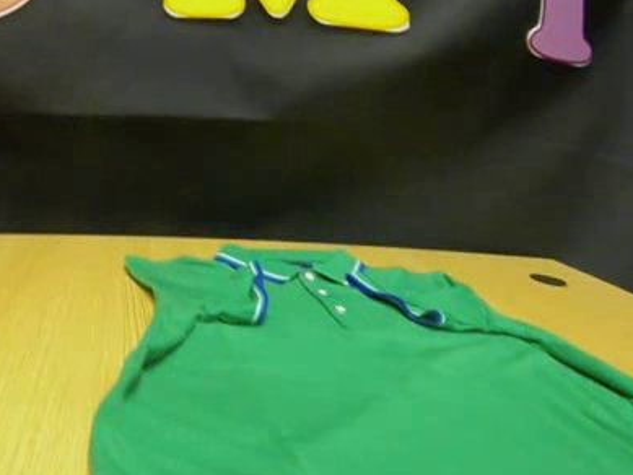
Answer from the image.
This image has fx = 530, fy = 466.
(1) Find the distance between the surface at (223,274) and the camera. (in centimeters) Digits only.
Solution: 52.0
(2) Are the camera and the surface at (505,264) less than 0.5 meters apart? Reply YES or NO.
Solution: NO
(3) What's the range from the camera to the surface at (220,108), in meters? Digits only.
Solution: 0.683
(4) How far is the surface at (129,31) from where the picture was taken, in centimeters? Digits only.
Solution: 63.3
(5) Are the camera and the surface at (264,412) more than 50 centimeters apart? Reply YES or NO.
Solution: NO
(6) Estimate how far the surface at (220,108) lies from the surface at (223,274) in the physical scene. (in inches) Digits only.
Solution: 11.5
